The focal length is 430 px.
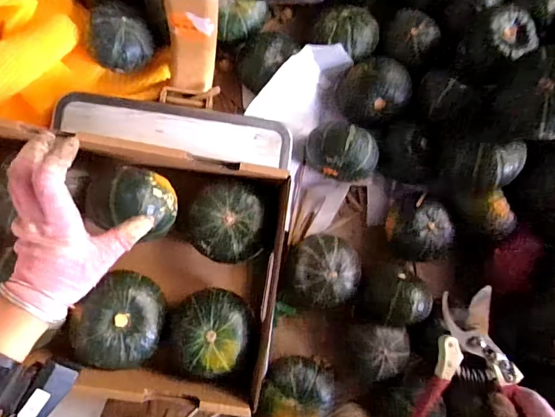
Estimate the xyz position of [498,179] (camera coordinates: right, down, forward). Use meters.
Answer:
(0.269, -0.036, 0.534)

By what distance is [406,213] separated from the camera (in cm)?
59.7

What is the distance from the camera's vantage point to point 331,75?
0.60 m

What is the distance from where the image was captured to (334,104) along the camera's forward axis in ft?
2.03

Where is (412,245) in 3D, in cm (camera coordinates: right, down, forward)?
(18.4, 5.1, 59.8)

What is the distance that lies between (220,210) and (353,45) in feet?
0.97

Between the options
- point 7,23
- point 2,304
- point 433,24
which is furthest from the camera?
point 433,24

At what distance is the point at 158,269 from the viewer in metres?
0.52

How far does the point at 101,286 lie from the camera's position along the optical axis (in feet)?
1.47

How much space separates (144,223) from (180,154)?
92 mm

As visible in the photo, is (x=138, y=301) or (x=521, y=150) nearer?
(x=138, y=301)

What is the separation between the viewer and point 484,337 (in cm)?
47.9

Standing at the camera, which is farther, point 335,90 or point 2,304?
point 335,90

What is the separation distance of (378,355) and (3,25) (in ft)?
2.08

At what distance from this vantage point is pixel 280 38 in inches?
22.97

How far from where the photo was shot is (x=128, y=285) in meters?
0.46

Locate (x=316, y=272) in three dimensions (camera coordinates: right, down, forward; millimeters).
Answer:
(50, 84, 565)

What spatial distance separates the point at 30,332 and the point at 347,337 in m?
0.41

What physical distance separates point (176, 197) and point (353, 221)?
0.29m

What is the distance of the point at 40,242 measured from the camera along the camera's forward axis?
1.108 feet

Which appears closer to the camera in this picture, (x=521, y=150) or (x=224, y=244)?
(x=224, y=244)

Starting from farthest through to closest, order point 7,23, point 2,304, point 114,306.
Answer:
point 7,23 → point 114,306 → point 2,304

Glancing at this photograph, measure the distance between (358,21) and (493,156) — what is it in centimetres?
24.6
